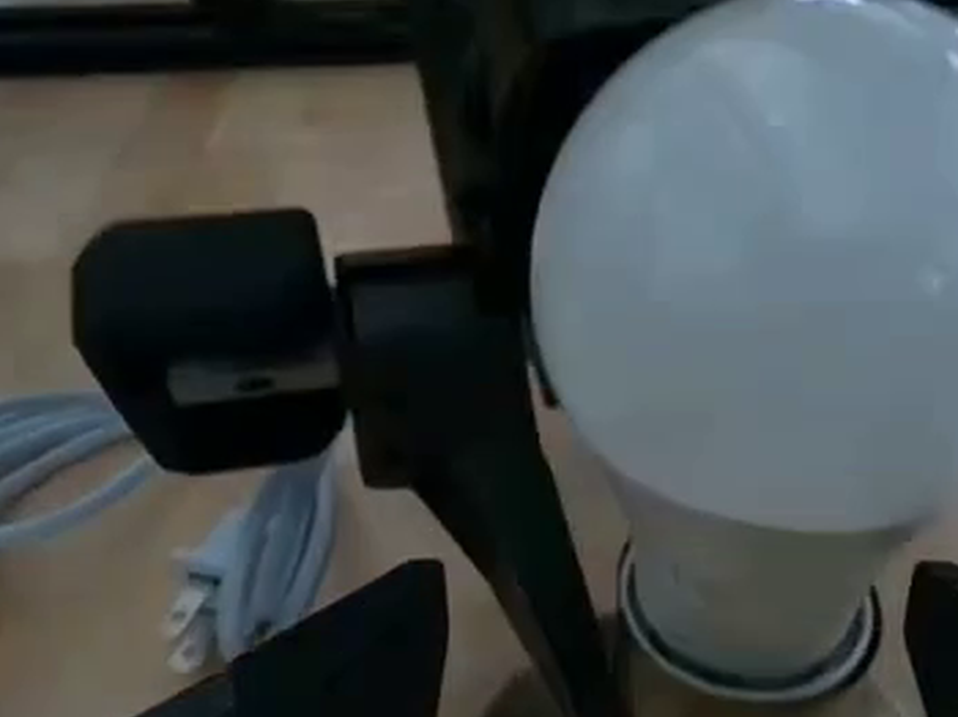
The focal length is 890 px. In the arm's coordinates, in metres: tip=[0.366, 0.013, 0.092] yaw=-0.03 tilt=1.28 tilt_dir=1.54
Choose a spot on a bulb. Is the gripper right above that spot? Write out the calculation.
Bulb: at (819, 277)
Going straight down, the gripper lands at: (676, 597)
Gap right in the image ≈ 0.009 m
Gap up in the image ≈ -0.004 m
Image right, in the arm's axes = (cos(yaw), sin(yaw)) = (cos(-0.03), sin(-0.03)) = (1.000, -0.030)
Image up, in the arm's axes = (-sin(yaw), cos(yaw)) = (0.030, 1.000)
Move = gap right * image right + gap up * image up = 0.009 * (1.000, -0.030) + (-0.004) * (0.030, 1.000) = (0.009, -0.004) m
Goal = tip + move = (0.366, 0.013) + (0.009, -0.004) = (0.375, 0.009) m
Length of the move = sqrt(0.009^2 + (-0.004)^2) = 0.010 m
Lined up (within 0.02 m)? 0.010 < 0.02, so yes
